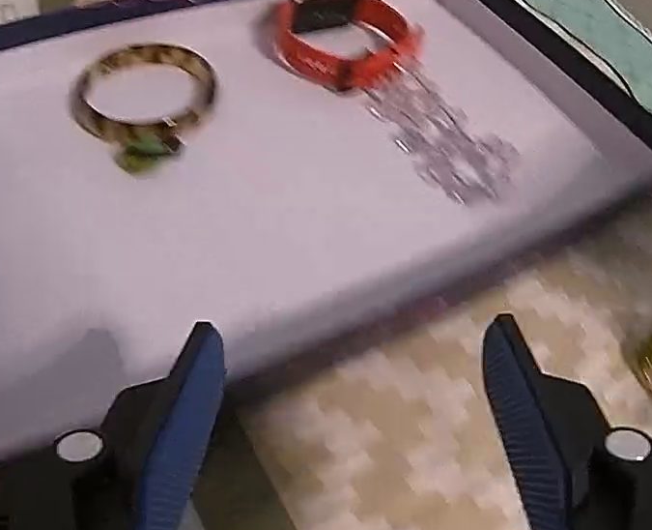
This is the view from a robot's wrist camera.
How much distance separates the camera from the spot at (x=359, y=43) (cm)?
28.6 centimeters
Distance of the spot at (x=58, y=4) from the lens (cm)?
28.8 centimeters
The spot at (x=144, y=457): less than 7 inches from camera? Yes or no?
yes
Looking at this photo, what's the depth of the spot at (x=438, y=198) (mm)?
230 millimeters
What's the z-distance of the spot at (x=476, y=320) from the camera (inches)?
7.9 inches
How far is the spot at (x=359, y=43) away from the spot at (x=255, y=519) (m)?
0.230 meters
